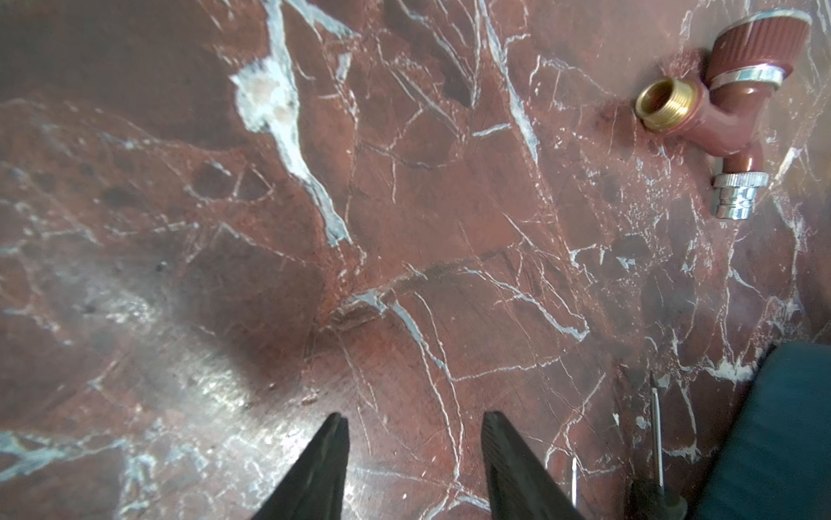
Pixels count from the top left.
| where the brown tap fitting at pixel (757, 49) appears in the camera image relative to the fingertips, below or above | above |
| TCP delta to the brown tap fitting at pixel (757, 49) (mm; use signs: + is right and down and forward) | (193, -113, 133) |
